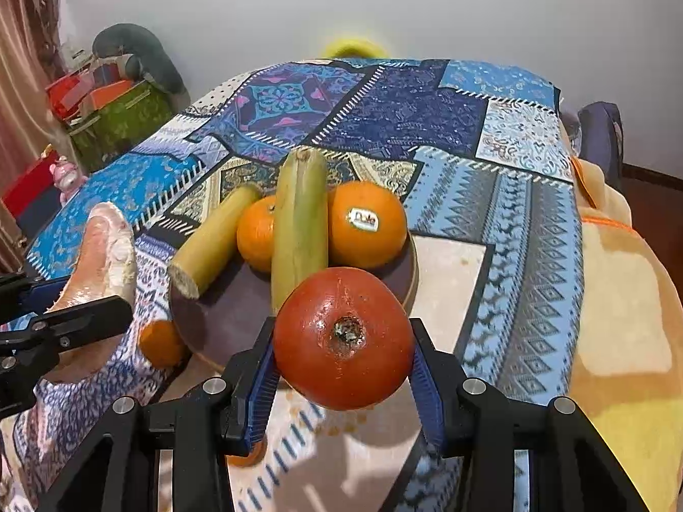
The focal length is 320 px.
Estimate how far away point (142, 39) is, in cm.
101.5
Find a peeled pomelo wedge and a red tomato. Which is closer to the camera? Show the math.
Peeled pomelo wedge: at (105, 263), depth: about 12.4 cm
Red tomato: at (343, 332), depth: about 8.8 cm
Depths: 8.8 < 12.4
Answer: red tomato
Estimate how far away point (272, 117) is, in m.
0.437
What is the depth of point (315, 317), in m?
0.090
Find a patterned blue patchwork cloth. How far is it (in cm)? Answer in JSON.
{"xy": [461, 137], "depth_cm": 35.3}
